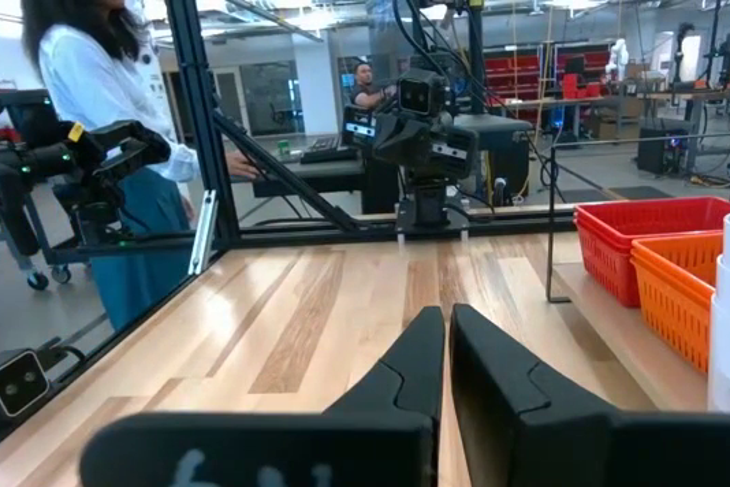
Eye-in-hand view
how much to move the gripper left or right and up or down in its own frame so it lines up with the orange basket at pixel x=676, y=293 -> 189 mm to the right; 88 mm down.
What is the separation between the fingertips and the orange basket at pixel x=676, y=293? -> 286 mm.
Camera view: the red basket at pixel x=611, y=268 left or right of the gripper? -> Right.
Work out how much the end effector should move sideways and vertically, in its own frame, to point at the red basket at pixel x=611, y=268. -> 185 mm to the right; 108 mm down.
